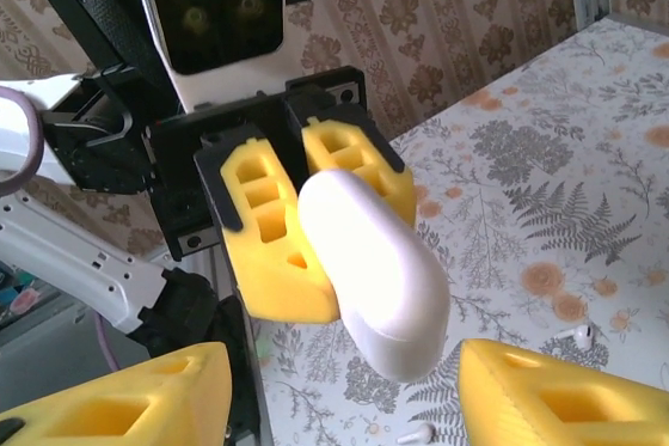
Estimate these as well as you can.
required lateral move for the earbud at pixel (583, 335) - right
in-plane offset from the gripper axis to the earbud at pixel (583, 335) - right 215 mm and down 219 mm
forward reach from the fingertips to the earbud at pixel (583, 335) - 241 mm
